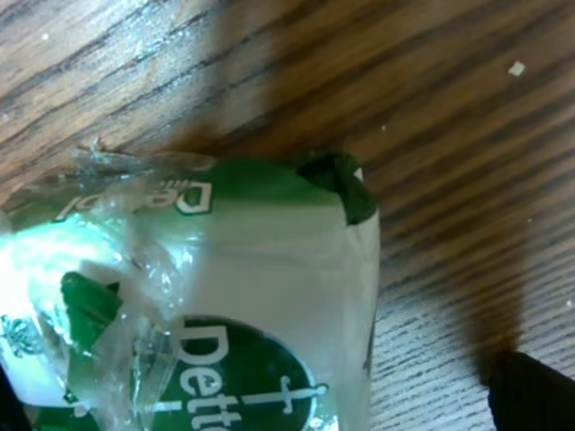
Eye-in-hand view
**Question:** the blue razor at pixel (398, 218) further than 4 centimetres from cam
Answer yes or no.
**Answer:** The camera can't see the blue razor from here.

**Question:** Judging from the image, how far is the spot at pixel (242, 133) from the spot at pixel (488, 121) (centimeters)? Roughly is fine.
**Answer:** 4 centimetres or so.

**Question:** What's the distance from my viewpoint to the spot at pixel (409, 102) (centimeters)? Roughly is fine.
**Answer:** About 8 centimetres.

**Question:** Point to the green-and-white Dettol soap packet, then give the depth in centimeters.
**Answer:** (223, 312), 6 centimetres

